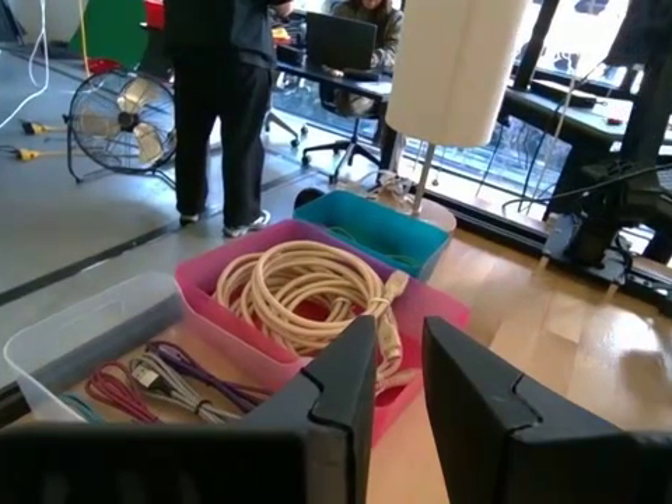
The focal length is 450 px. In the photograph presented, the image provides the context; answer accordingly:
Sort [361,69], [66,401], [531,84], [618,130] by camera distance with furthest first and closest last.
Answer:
[361,69], [531,84], [618,130], [66,401]

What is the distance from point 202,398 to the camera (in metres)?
0.389

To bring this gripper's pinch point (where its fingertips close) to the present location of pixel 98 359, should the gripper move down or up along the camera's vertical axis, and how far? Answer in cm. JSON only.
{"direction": "down", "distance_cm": 7.2}

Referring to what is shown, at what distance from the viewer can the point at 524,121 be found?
124.7cm

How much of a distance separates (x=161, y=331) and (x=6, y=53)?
5105 millimetres

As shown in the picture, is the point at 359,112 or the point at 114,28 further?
the point at 114,28

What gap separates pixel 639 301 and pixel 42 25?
4840 millimetres

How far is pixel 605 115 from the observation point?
115.5 centimetres

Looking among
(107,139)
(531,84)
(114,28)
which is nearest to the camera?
(531,84)

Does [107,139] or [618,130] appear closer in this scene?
[618,130]

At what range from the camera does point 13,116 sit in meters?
3.112

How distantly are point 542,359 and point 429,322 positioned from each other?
0.488m

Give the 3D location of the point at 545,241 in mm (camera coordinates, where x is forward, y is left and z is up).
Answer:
(776, -366, 18)

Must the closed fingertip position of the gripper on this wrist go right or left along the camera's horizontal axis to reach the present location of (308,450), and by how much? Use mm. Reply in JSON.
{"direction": "left", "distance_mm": 17}

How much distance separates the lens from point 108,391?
14.96 inches

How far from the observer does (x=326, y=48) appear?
7.388ft

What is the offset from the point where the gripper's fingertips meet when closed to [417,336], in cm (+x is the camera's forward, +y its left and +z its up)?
(41.1, -8.0, -7.8)

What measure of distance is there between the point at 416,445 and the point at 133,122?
2703 mm

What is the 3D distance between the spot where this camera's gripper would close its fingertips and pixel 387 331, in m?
0.313

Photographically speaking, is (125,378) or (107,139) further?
(107,139)

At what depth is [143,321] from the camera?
16.45 inches

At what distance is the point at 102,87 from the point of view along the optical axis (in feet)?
8.911

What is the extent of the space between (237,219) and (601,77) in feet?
4.846

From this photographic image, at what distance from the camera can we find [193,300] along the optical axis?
0.444m

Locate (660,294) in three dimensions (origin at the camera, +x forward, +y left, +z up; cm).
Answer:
(65.7, -48.9, -6.4)

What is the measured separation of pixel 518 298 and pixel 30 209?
2.396m

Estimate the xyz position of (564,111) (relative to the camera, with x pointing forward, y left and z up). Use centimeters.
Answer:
(112.9, -58.3, 35.9)
